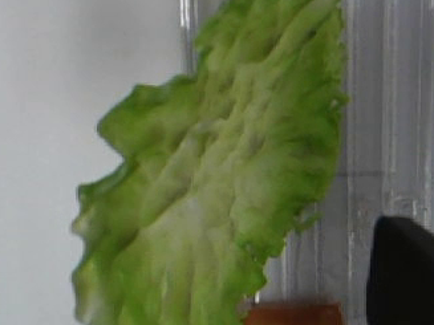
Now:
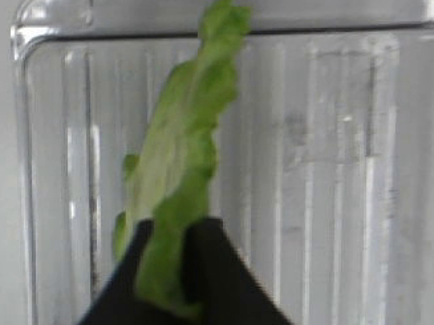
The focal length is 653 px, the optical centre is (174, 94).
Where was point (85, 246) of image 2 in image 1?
hidden
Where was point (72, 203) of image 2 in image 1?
hidden
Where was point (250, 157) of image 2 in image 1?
[431, 101]
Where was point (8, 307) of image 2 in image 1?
hidden
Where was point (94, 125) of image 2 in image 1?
hidden
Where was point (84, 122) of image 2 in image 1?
hidden
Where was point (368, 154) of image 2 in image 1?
out of view
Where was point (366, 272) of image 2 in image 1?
out of view
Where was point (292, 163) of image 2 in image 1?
out of view
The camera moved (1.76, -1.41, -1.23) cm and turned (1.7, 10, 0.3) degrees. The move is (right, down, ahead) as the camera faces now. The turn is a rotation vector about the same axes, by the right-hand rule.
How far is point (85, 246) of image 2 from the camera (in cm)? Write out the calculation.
Same point in image 1: hidden, so can't triangulate
Depth by eye ≈ 23.4 cm
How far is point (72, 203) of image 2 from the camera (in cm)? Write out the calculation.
Same point in image 1: hidden, so can't triangulate
Depth by eye ≈ 23.1 cm
